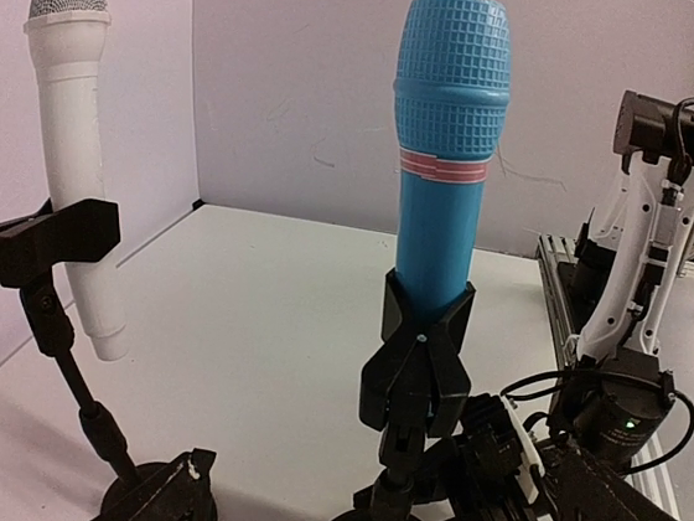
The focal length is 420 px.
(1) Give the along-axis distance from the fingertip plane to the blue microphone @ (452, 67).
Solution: Still 9.3cm.
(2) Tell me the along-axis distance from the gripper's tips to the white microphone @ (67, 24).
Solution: Roughly 11.4cm ahead of the tips.
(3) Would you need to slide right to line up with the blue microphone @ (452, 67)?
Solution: yes
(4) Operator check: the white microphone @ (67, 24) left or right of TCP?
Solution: My answer: left.
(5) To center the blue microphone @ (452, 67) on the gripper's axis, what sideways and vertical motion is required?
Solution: You'd move 2.4cm right and 9.2cm up.
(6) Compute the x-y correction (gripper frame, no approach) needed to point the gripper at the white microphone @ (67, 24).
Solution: Shift 15.3cm left and 13.2cm up.
